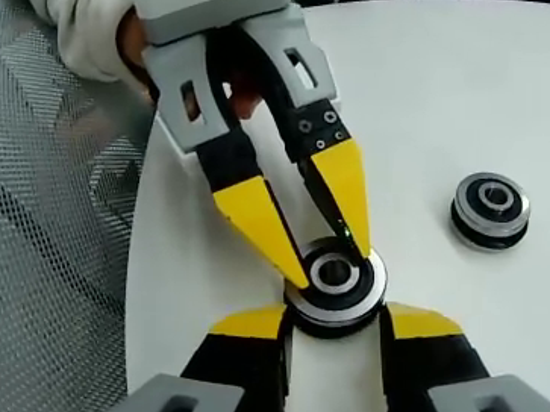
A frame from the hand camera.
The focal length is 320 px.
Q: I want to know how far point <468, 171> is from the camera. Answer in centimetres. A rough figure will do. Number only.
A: 17
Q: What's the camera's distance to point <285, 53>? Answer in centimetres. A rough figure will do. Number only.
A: 13
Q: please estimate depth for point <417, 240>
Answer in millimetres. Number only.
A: 148
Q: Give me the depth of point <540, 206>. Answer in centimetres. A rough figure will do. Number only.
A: 14
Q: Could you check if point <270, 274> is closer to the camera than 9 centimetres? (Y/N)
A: N.
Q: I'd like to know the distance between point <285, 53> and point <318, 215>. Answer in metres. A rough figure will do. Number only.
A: 0.09
